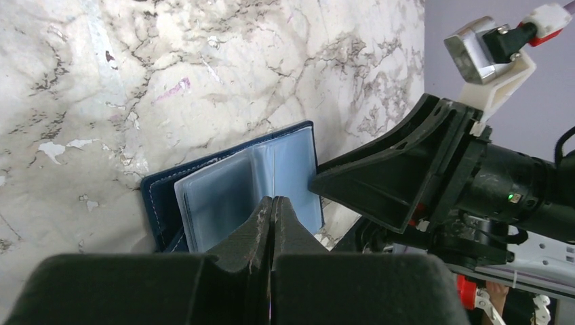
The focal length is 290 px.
Operator: Report the point-to-point distance between the point at (428,298) and the point at (41,242). (in centimeters) Just the number.
Robot: 14.2
Operator: the point at (236,51) or the point at (428,298) nearer to camera
Robot: point at (428,298)
Operator: Checking: how far is the point at (175,80) from my camera right now (centimeters)? Just the number.
Robot: 15.5
Operator: Is the point at (426,195) nearer the camera than the point at (41,242) is? (Y/N)
Robot: N
Operator: what is distance of the point at (138,139) to the camera
(in centimeters) Just the number.
Robot: 14.2
Operator: Depth of the point at (128,37) from the viewer (centimeters)? Just the number.
Robot: 13.4
Operator: Find the distance between the point at (138,139) and the point at (236,51). (in centimeters) Just the number.
Robot: 8.5
